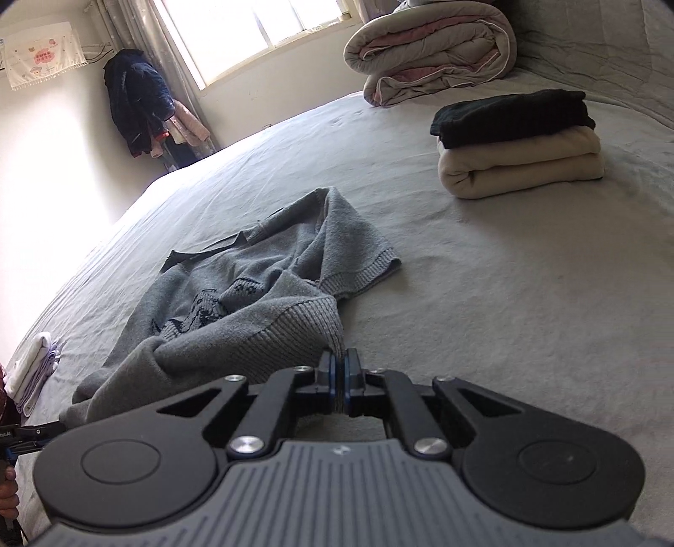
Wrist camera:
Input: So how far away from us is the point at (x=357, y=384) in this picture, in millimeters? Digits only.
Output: 96
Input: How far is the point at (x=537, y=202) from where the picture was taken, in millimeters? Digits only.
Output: 261
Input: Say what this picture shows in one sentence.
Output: A black gripper holds part of a grey knitted garment lying on a bed with a pale grey sheet, with folded fabrics and rolled bedding further back.
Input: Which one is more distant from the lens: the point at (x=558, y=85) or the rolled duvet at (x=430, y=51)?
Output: rolled duvet at (x=430, y=51)
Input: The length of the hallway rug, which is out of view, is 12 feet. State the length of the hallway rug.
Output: 12 feet
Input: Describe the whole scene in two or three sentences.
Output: A dark gripper in the foreground is at the edge of a crumpled grey knit garment on a large bed covered in a pale grey sheet. Two folded fabrics, one black and one cream, are stacked on the right, with thick folded bedding behind them. A bright window, a curtain and some hanging clothes are in the background, and part of a hand and another dark device show at the lower left.
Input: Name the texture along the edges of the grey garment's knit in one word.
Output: Ribbed
